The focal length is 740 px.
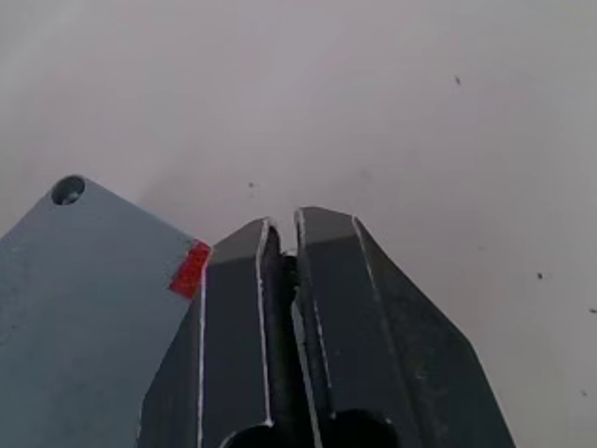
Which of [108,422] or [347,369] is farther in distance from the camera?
[108,422]

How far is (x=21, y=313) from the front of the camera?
0.126 metres

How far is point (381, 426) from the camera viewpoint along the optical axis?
0.063m

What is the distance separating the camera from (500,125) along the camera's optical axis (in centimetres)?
21.2

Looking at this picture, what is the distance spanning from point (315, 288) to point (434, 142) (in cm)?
14.2

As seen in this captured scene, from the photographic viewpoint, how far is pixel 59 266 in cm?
13.0

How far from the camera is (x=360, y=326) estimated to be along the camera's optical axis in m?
0.071

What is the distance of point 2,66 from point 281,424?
0.755 feet

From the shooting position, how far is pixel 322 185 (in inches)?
8.03

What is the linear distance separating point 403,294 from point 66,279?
0.072 metres

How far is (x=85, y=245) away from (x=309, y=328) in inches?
2.85

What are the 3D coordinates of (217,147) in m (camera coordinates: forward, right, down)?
(0.217, -0.024, -0.022)

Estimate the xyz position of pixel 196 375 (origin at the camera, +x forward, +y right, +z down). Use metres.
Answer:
(0.071, -0.010, 0.014)

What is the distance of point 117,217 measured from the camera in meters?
0.139

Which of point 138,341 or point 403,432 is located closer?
point 403,432

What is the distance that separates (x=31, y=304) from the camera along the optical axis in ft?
0.415

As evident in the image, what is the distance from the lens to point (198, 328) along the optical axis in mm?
80

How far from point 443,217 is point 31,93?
145mm

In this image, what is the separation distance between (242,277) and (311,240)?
0.010m

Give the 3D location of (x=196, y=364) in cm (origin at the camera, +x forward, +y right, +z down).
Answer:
(7.2, -1.0, 1.4)
